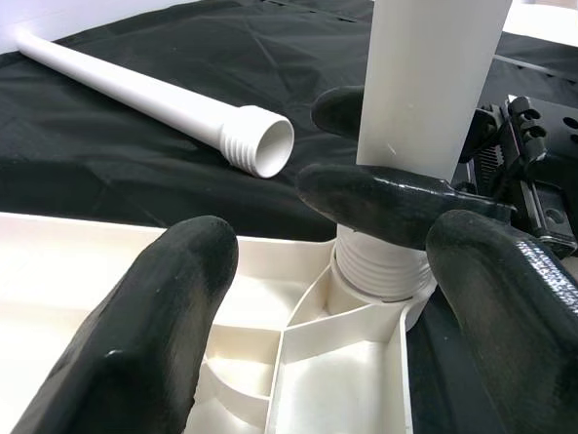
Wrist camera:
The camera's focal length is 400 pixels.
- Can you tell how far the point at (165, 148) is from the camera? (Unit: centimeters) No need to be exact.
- It's 30cm away.
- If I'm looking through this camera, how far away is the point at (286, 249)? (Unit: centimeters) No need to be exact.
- 20cm, roughly.
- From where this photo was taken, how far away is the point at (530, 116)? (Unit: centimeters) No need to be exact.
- It's roughly 15cm from the lens.
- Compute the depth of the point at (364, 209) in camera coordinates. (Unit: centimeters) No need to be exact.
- I'd say 13cm.
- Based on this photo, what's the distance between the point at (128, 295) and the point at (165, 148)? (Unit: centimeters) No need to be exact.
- Roughly 26cm.
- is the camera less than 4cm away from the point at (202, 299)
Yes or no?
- no
